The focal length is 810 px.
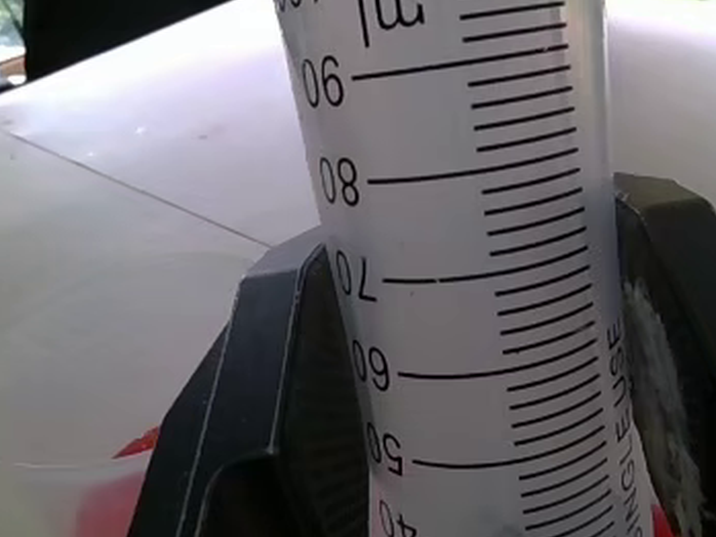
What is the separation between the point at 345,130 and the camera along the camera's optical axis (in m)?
0.079

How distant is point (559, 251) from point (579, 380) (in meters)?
0.015

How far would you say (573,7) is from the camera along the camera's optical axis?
74 mm

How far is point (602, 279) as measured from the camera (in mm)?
84

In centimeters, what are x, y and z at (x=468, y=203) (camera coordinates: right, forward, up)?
(1.1, 7.7, 0.6)

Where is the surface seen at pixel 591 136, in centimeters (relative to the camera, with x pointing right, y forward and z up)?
(2.3, 7.9, 1.3)

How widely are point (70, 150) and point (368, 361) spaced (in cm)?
45.5

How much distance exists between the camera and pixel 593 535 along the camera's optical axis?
3.60 inches

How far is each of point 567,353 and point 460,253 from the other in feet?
0.054

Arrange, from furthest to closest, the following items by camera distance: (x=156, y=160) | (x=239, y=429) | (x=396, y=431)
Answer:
(x=156, y=160) → (x=396, y=431) → (x=239, y=429)

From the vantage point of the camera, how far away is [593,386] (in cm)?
8.7

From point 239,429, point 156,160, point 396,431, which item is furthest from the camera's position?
point 156,160

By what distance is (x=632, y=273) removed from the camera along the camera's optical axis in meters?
0.083

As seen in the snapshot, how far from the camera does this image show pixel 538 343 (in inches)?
3.24

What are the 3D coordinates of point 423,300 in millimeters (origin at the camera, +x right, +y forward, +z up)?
(7, 81, -3)

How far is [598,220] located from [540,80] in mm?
16

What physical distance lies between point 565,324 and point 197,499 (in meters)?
0.040

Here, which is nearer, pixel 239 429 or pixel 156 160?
pixel 239 429

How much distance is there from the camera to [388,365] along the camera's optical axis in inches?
3.39

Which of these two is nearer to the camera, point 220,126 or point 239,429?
point 239,429

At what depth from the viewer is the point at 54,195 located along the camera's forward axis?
0.443m

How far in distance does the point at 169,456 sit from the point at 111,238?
34.6cm

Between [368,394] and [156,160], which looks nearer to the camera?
[368,394]
